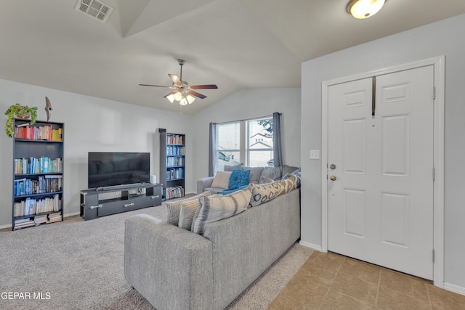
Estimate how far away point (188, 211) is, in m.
1.623
